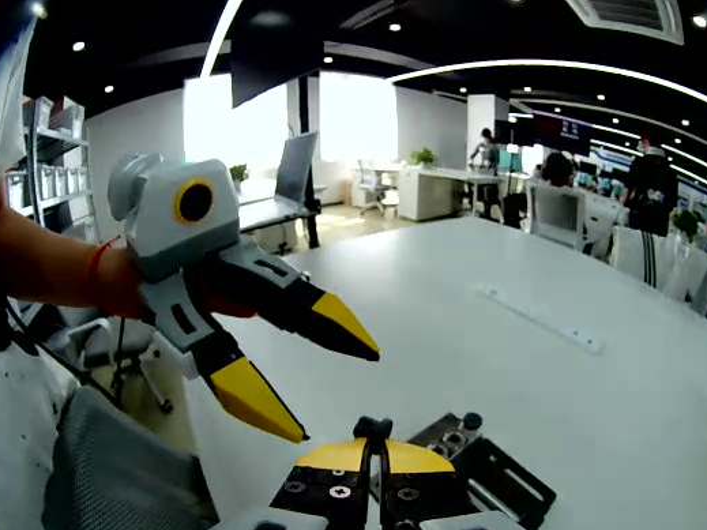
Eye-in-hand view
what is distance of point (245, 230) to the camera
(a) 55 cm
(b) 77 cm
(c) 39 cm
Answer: b
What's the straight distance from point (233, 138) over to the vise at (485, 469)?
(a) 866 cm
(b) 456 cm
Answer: b
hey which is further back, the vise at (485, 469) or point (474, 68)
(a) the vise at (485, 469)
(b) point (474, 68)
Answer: b
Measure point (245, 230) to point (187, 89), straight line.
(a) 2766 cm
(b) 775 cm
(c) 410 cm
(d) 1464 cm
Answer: c
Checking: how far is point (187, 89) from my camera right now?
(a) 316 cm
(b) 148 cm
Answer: a
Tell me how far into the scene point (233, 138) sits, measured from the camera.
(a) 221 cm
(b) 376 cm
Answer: b
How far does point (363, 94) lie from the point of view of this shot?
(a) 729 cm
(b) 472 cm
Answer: b
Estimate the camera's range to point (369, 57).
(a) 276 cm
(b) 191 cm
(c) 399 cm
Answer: c
